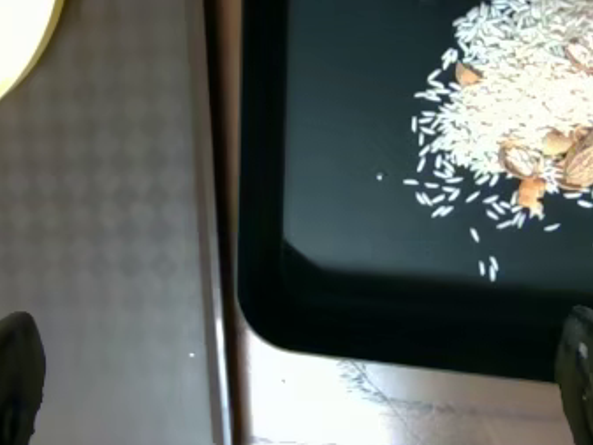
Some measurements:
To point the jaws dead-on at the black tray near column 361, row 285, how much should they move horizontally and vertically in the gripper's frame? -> 3.3 cm right, 9.4 cm down.
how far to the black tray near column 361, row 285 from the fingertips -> About 17.4 cm.
